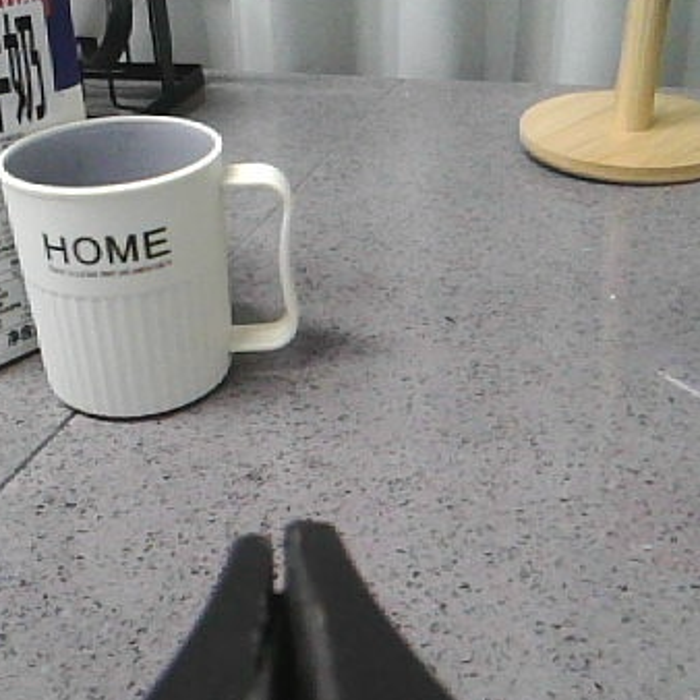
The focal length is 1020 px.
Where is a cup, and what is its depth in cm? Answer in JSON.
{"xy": [114, 199], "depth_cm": 34.6}
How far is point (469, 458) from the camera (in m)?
0.36
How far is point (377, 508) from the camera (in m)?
0.34
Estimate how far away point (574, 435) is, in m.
0.37
